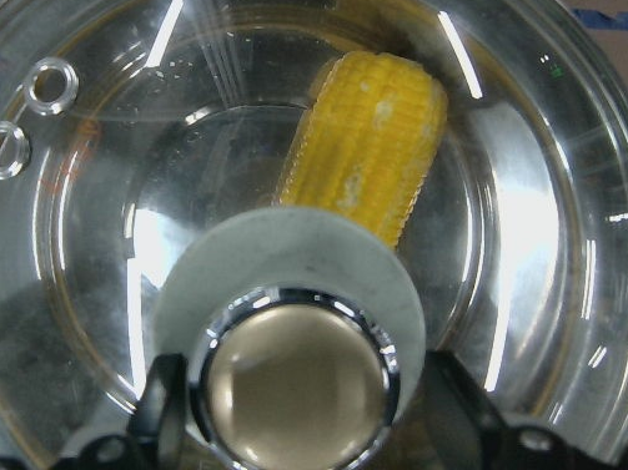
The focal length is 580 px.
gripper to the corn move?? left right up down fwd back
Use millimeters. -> The corn is 27 mm to the right, 59 mm up and 62 mm forward.
